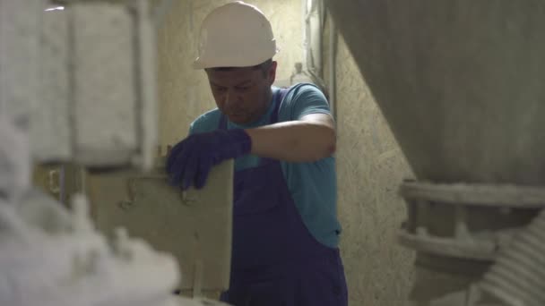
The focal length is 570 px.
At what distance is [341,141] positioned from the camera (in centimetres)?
275

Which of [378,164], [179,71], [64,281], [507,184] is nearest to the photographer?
[64,281]

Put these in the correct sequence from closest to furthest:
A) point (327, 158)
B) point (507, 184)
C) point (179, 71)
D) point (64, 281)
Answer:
1. point (64, 281)
2. point (507, 184)
3. point (327, 158)
4. point (179, 71)

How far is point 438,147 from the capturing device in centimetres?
114

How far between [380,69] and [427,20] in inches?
6.4

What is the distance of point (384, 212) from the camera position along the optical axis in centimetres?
257

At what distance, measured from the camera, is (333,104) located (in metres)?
2.74

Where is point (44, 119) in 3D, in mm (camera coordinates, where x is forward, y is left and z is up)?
(610, 244, 36)

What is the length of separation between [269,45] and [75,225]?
50.3 inches

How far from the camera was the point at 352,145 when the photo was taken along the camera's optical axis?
2.69m

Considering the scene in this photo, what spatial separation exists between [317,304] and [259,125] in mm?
592

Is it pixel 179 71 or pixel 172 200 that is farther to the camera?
pixel 179 71

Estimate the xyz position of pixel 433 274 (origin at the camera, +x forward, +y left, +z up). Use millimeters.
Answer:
(1139, -321, -242)

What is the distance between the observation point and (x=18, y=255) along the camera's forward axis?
564mm

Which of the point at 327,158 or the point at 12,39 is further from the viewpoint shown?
the point at 327,158

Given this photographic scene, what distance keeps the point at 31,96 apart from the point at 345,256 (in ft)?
7.59

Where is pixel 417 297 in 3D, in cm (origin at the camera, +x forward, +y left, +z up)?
(117, -30, -30)

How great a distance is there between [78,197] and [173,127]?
2.47 metres

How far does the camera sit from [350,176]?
2.72 m

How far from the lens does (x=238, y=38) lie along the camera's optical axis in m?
1.75

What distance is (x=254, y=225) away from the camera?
67.4 inches

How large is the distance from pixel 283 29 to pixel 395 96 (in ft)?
5.92

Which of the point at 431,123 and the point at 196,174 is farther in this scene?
the point at 196,174
